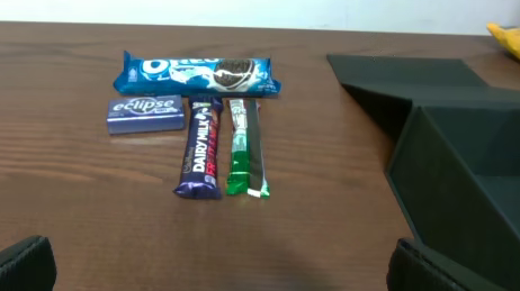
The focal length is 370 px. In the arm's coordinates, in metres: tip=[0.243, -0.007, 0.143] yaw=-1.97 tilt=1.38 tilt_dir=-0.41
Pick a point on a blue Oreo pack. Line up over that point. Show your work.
Blue Oreo pack: at (187, 76)
Spot straight below the gripper: below the image
Offset right in the image ≈ -0.030 m
Offset up in the image ≈ 0.306 m
Image right, in the arm's axes = (cos(yaw), sin(yaw)) = (cos(-1.97), sin(-1.97)) = (-0.389, -0.921)
Image up, in the arm's axes = (-sin(yaw), cos(yaw)) = (0.921, -0.389)
Move = offset right · image right + offset up · image up = -0.030 · (-0.389, -0.921) + 0.306 · (0.921, -0.389) = (0.293, -0.091) m
Goal = tip + move = (0.243, -0.007) + (0.293, -0.091) = (0.536, -0.098) m
Distance to move = √(0.293² + (-0.091)²) = 0.307 m
Already lined up (within 0.02 m)? 0.307 ≥ 0.02, so no
